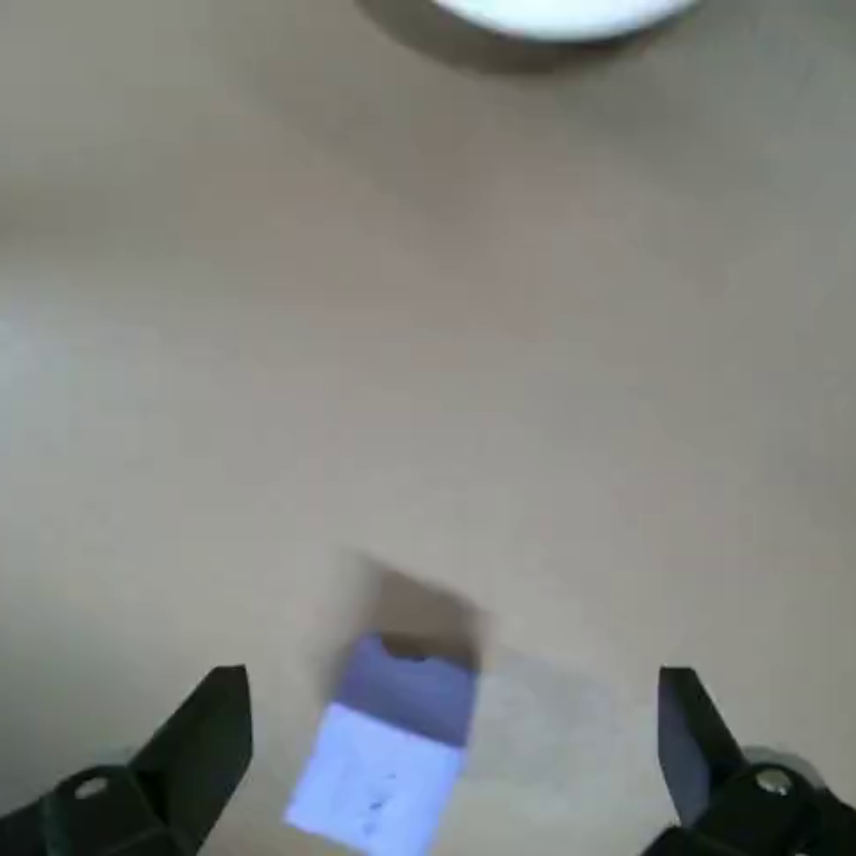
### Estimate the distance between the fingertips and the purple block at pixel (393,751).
0.156 m

